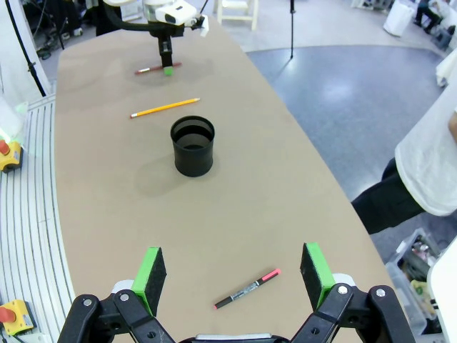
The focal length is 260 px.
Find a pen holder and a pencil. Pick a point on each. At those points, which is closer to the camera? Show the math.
Pen holder: pixel (193, 132), depth ~ 52.2 cm
Pencil: pixel (196, 99), depth ~ 63.8 cm
Comparison: 52.2 < 63.8
Answer: pen holder
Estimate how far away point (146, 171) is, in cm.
53.3
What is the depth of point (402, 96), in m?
2.333
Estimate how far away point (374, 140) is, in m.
1.936
